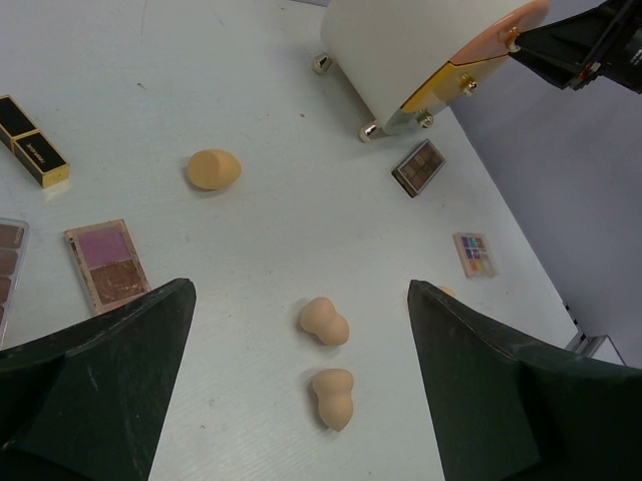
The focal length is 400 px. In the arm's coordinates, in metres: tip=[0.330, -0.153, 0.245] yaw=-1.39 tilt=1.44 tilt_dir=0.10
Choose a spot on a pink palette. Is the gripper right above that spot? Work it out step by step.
Pink palette: pixel (107, 264)
Spot straight below the gripper: (160, 384)
Gap right in the picture: about -0.063 m
Gap up in the picture: about 0.089 m
Picture right, in the arm's axes = (cos(yaw), sin(yaw)) = (cos(-1.39), sin(-1.39)) = (0.180, -0.984)
Picture up, in the arm's axes = (-sin(yaw), cos(yaw)) = (0.984, 0.180)
Move = gap right * picture right + gap up * picture up = -0.063 * (0.180, -0.984) + 0.089 * (0.984, 0.180) = (0.076, 0.078) m
Goal = tip + move = (0.330, -0.153) + (0.076, 0.078) = (0.406, -0.075) m
Distance to move = sqrt(0.076^2 + 0.078^2) = 0.109 m
Lined up (within 0.02 m)? 0.109 >= 0.02, so no
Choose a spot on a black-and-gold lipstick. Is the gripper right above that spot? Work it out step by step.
Black-and-gold lipstick: pixel (32, 152)
Spot straight below the gripper: (160, 384)
Gap right in the picture: about -0.139 m
Gap up in the picture: about 0.159 m
Picture right, in the arm's axes = (cos(yaw), sin(yaw)) = (cos(-1.39), sin(-1.39)) = (0.180, -0.984)
Picture up, in the arm's axes = (-sin(yaw), cos(yaw)) = (0.984, 0.180)
Move = gap right * picture right + gap up * picture up = -0.139 * (0.180, -0.984) + 0.159 * (0.984, 0.180) = (0.131, 0.165) m
Goal = tip + move = (0.330, -0.153) + (0.131, 0.165) = (0.461, 0.012) m
Distance to move = sqrt(0.131^2 + 0.165^2) = 0.211 m
Lined up (within 0.02 m)? 0.211 >= 0.02, so no
